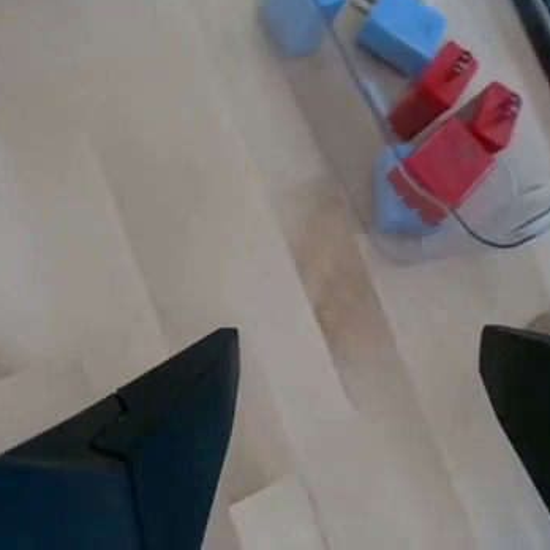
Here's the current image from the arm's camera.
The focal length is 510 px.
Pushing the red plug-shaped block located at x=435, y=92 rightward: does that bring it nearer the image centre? no
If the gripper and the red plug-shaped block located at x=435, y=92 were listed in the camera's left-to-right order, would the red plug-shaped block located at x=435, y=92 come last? yes
